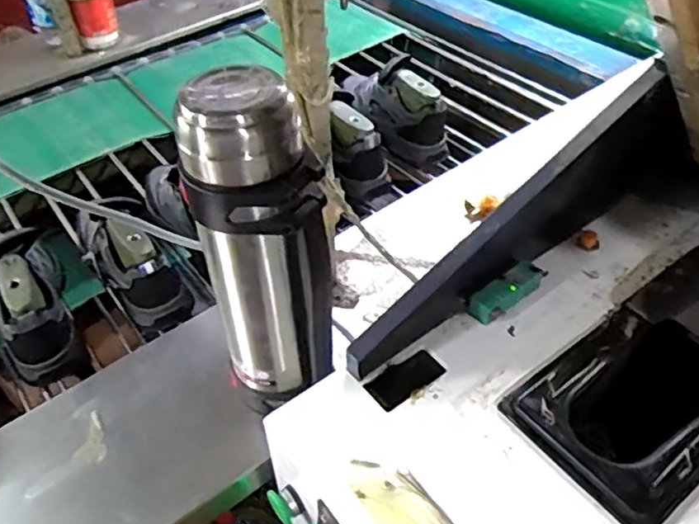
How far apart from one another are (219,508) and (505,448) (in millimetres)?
322

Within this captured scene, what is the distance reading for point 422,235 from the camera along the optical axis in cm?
92.5

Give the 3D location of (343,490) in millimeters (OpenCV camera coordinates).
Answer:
(-5, 191, 514)

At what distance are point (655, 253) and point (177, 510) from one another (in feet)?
1.941

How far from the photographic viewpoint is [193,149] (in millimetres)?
490

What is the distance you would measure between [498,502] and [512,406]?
8.8 cm

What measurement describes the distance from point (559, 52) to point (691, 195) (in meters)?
0.688

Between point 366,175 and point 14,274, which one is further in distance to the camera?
point 366,175

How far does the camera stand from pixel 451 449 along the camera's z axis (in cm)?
53.9

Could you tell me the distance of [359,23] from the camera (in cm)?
148.1

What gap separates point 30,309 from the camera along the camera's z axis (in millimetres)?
712

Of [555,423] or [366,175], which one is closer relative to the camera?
[555,423]

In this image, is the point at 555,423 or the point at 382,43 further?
the point at 382,43

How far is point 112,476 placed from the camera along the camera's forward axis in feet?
2.181

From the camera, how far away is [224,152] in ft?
1.569

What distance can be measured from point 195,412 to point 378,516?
29.7cm

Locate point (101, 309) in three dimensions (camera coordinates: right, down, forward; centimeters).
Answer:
(-54.4, 10.5, 131.3)

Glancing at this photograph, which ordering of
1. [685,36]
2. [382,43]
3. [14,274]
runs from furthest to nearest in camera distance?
[382,43] → [14,274] → [685,36]

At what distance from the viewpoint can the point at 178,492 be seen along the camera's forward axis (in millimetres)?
652

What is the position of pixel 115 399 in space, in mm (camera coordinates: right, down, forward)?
(-284, 167, 727)

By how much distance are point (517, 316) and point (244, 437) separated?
0.323 metres

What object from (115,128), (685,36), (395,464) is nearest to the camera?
(685,36)

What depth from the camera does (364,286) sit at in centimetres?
86.1
